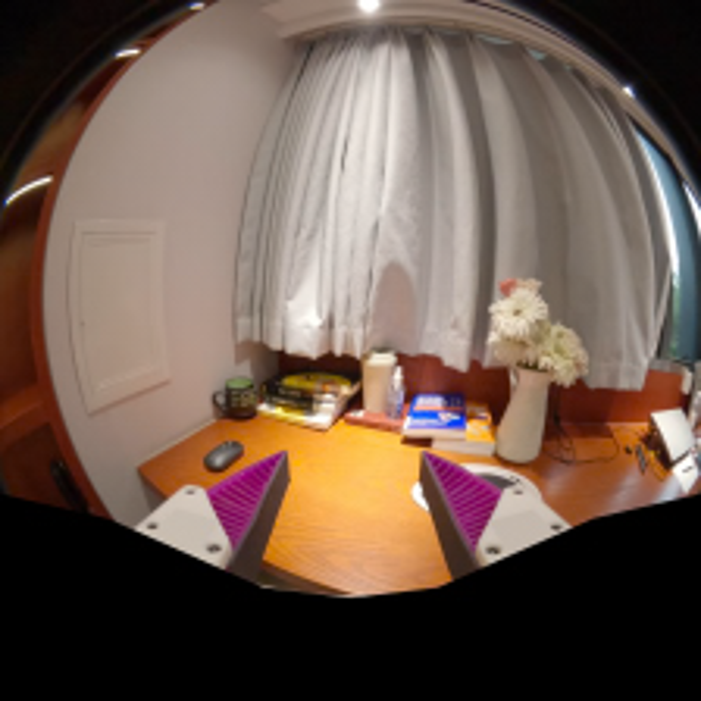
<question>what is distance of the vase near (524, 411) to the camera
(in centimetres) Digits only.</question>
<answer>49.1</answer>
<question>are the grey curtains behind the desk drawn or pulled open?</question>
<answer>The grey curtains are drawn across.</answer>
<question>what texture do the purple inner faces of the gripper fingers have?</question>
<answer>They have a ribbed texture with parallel ridges.</answer>
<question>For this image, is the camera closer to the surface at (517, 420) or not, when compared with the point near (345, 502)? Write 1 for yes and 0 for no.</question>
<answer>0</answer>
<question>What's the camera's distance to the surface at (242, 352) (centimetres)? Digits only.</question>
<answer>76.4</answer>
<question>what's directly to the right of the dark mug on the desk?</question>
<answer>a stack of books</answer>
